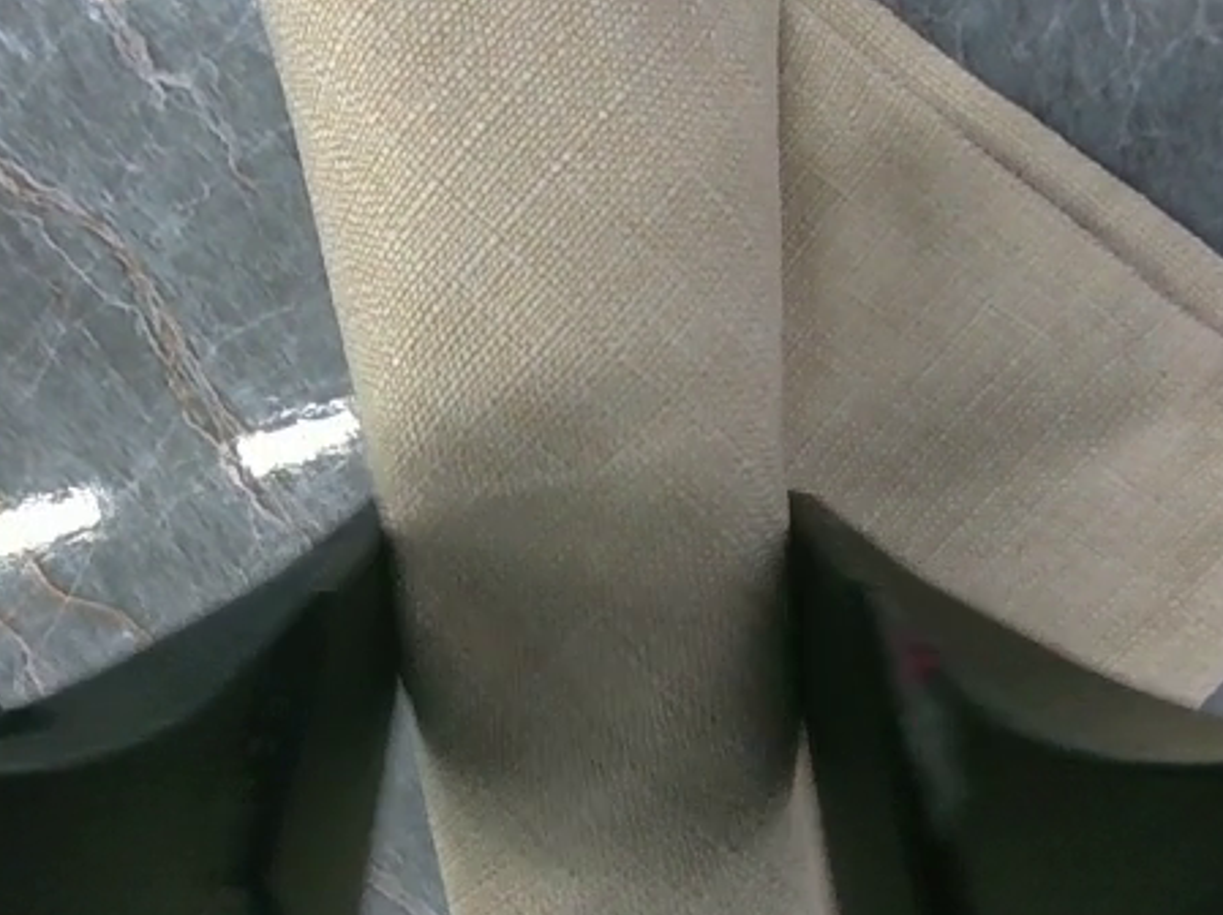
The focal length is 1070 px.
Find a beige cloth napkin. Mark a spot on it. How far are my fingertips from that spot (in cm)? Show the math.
Where the fingertips would meet: pixel (594, 519), depth: about 14.9 cm
Beige cloth napkin: pixel (641, 178), depth: about 11.7 cm
Ahead = object depth - fingertip depth = 11.7 - 14.9 = -3.2 cm
Right of the fingertips: about 0.6 cm
Down from the fingertips: about -4.2 cm
Distance = sqrt(ahead^2 + right^2 + down^2) = sqrt((-3.2)^2 + 0.6^2 + (-4.2)^2) = 5.3 cm
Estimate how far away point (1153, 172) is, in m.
0.142
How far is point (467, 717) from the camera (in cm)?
12.8
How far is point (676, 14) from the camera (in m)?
0.119
